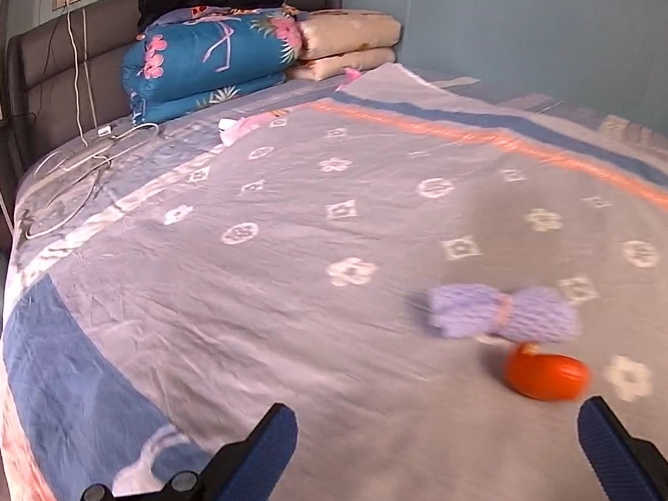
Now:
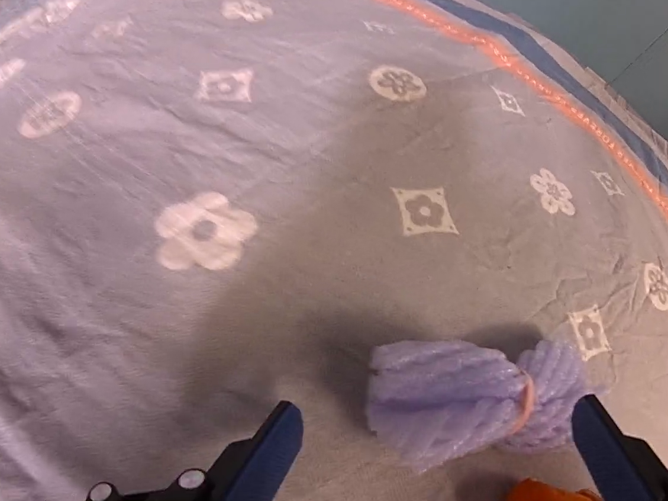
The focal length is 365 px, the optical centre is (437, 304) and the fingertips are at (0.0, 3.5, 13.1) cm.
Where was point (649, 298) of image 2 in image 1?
[630, 261]
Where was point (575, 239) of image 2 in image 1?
[562, 241]
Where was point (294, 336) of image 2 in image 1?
[399, 304]
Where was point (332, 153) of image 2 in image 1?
[405, 232]
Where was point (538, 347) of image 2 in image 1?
[522, 291]
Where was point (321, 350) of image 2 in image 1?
[410, 308]
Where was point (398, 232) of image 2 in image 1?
[446, 259]
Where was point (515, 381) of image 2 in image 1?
[497, 297]
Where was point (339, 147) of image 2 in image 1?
[409, 228]
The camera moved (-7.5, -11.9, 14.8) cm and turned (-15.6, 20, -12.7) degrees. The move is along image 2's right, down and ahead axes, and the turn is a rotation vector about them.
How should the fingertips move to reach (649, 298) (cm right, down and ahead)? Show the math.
Same point in image 1: (630, 261)
Lens distortion: noticeable, but triangulation still works here
With the camera's turn undone = (630, 261) rotated by (15.6, -20, 12.7) degrees = (508, 194)
Disparity in x = 508 - 649 = -141 px
Pixels from centre = 508 - 437 = 71 px
Depth = (focal length * move right - pixels from centre * move ahead) / disparity = (365 * (-7.5) - 71 * 14.8) / (-141) = (-2737.5 - 1050.8) / (-141) = -3788.3 / (-141) = 26.9 cm
Right of the camera ~ 17.9 cm
Down from the camera ~ -0.6 cm
From the fingertips = (right, down, depth) - fingertips = (17.9, -0.6, 26.9) - (0.0, 3.5, 13.1) = (17.9, -4.1, 13.8) cm
Is that point where the fingertips would close? no
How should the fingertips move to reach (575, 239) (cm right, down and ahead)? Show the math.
Same point in image 1: (562, 241)
Lens distortion: small
With the camera's turn undone = (562, 241) rotated by (15.6, -20, 12.7) degrees = (457, 155)
Disparity in x = 457 - 575 = -118 px
Pixels from centre = 457 - 437 = 20 px
Depth = (focal length * move right - pixels from centre * move ahead) / disparity = (365 * (-7.5) - 20 * 14.8) / (-118) = (-2737.5 - 296) / (-118) = -3033.5 / (-118) = 25.7 cm
Right of the camera ~ 10.5 cm
Down from the camera ~ -4.9 cm
From the fingertips = (right, down, depth) - fingertips = (10.5, -4.9, 25.7) - (0.0, 3.5, 13.1) = (10.5, -8.4, 12.6) cm
Is that point where the fingertips would close? no
